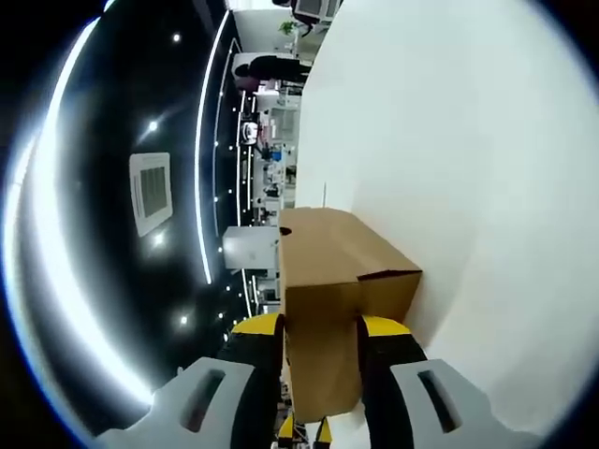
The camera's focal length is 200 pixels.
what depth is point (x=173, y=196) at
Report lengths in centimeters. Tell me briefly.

The camera is separated from point (x=173, y=196) by 266.2 centimetres.

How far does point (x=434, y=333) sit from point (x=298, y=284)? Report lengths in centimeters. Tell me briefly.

The actual distance between point (x=298, y=284) and point (x=434, y=333) is close to 9.8 centimetres.

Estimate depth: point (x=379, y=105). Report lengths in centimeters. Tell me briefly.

Point (x=379, y=105) has a depth from the camera of 16.7 centimetres.

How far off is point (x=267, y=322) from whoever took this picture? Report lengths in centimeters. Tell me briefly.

The z-distance from the camera to point (x=267, y=322) is 9.4 centimetres.

